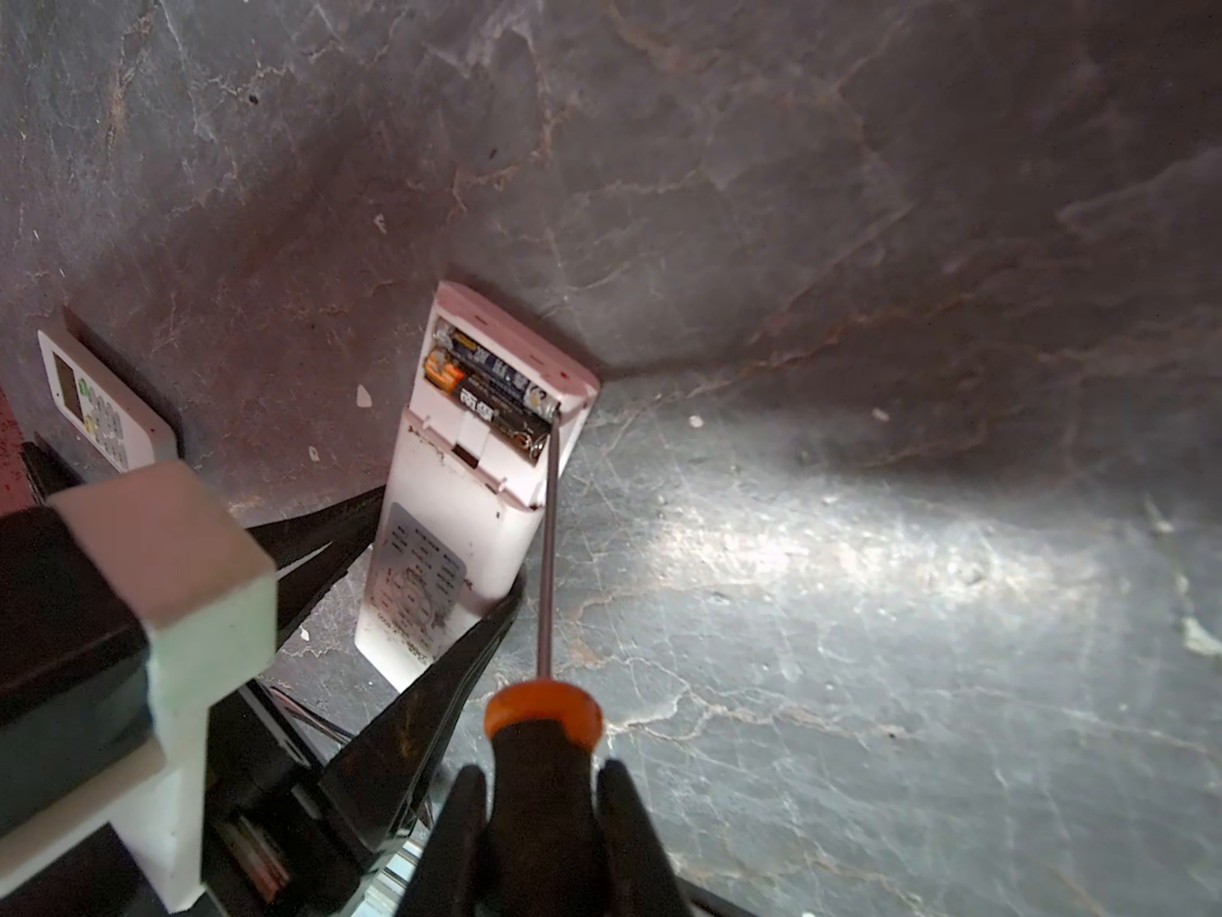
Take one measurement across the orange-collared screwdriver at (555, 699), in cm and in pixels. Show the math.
True size ≈ 1.6 cm
Edge pixels: (490, 701), (592, 699)
Size in pixels = √((592 - 490)² + (701 - 699)²) = 102 px
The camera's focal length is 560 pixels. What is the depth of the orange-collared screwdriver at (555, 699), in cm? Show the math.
Depth = focal length · true size / size in pixels = 560 · 1.6 / 102 = 8.8 cm
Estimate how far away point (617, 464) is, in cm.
15.3
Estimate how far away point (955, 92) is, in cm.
9.2
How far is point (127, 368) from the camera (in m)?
0.324
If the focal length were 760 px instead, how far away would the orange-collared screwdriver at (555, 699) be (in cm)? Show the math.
Depth = focal length · true size / size in pixels = 760 · 1.6 / 102 = 11.9 cm
